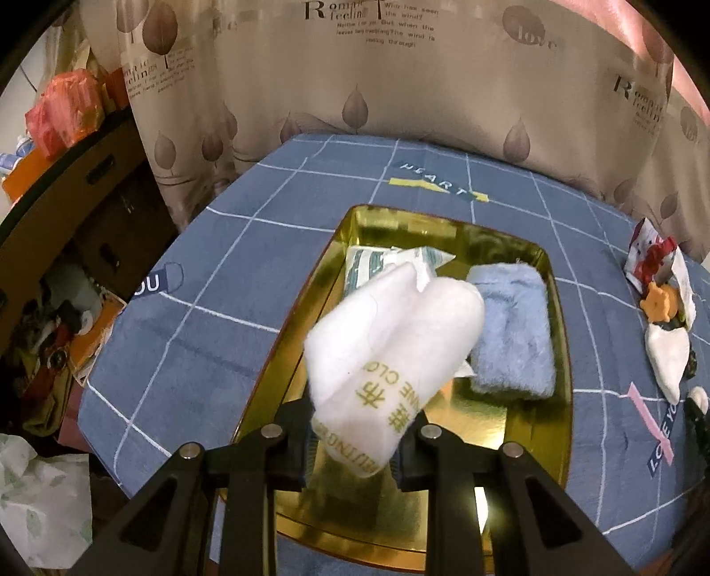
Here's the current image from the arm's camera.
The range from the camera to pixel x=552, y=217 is 30 centimeters.
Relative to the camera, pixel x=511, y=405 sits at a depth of 16 centimeters.
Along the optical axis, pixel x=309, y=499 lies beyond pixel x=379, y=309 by 4 centimeters.
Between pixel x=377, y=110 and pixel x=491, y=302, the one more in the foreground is pixel x=491, y=302.
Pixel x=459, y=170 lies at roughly 36 centimeters from the camera.
